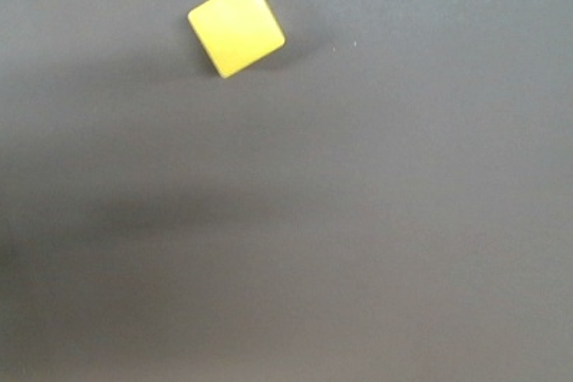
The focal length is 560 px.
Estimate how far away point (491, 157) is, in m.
0.44
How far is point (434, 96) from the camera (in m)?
0.42
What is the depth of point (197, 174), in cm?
45.9
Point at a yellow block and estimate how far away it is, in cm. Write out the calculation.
Pixel: (236, 26)
Edges: (205, 46), (269, 8)
Span in pixels = √((269 − 205)² + (46 − 8)²) = 74 px
Actual span ≈ 5.1 cm
Depth = focal length × actual span ÷ span in pixels = 560 × 5.1 ÷ 74 = 38.6 cm
